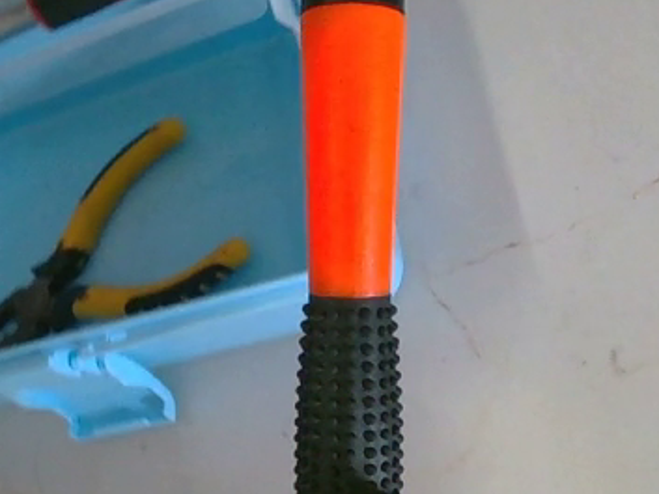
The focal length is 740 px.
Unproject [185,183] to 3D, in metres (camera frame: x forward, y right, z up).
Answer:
(0.332, -0.064, 0.028)

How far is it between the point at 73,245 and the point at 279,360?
0.11 m

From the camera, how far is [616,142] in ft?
0.91

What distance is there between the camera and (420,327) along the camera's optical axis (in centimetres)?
28.0

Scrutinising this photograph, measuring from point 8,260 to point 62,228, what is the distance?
33 mm

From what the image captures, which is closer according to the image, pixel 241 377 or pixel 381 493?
pixel 381 493

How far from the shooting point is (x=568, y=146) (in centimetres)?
28.3

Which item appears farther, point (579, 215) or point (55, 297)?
point (55, 297)

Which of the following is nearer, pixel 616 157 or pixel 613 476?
pixel 613 476

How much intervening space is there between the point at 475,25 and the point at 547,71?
0.127 feet

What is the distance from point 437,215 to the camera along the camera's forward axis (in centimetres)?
29.2

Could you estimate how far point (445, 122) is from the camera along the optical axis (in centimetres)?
30.2

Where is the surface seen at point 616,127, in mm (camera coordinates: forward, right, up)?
(279, 109, 45)

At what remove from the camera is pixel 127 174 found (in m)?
0.34

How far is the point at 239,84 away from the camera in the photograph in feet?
1.11

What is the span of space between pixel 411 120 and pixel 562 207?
7.3cm

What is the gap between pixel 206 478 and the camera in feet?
0.95

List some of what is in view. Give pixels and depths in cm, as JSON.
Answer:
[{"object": "larger screwdriver", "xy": [350, 159], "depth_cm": 8.3}]
